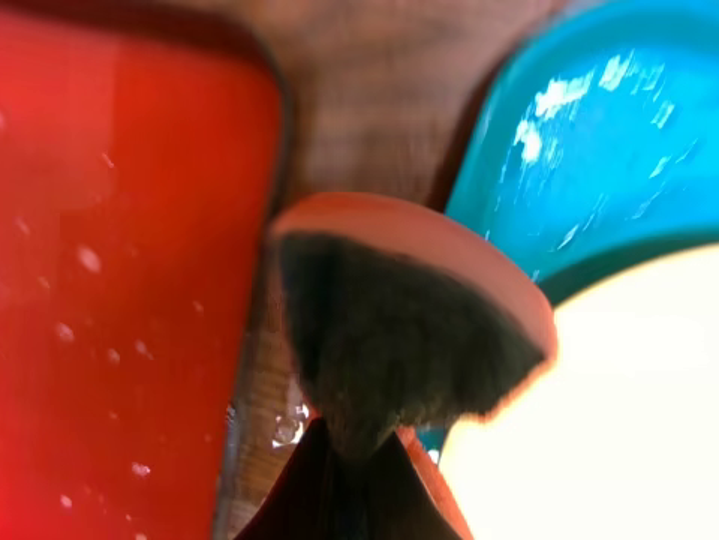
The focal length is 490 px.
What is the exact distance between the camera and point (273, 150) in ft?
0.545

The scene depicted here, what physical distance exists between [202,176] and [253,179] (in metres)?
0.018

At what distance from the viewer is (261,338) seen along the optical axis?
0.184 meters

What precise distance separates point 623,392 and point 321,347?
12.8cm

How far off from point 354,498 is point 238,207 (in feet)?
0.400

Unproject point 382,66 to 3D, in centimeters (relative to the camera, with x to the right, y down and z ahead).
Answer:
(0.7, -6.5, 15.7)

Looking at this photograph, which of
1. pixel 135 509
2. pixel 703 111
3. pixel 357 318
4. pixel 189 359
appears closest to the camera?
pixel 357 318

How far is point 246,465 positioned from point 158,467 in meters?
0.039

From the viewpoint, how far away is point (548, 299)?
6.48 inches

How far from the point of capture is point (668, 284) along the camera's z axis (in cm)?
15.8

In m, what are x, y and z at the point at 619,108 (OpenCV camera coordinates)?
(0.079, -0.049, 0.150)

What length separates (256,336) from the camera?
0.184 meters

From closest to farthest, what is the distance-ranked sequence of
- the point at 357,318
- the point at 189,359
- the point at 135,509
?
the point at 357,318, the point at 189,359, the point at 135,509

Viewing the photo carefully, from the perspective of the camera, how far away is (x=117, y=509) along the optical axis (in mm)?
213

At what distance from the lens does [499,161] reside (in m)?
0.154

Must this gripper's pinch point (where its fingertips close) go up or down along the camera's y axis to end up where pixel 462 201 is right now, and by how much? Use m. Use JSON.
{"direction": "up", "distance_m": 0.055}

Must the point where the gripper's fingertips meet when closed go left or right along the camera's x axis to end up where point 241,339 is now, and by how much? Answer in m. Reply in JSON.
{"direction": "left", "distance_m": 0.042}

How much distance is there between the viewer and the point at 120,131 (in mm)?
168

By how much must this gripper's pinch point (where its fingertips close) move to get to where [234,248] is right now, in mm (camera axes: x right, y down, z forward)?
(-42, -42, 80)

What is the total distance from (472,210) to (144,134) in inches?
4.56

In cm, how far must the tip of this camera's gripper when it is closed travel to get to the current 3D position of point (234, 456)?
12.3

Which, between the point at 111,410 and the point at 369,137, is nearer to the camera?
the point at 369,137

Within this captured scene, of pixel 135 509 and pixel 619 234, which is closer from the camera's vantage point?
pixel 619 234

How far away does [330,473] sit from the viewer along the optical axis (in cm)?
7.3

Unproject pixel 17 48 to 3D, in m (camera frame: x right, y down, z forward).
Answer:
(-0.118, -0.076, 0.164)

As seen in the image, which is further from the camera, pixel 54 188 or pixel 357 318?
pixel 54 188

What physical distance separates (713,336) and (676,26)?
96 millimetres
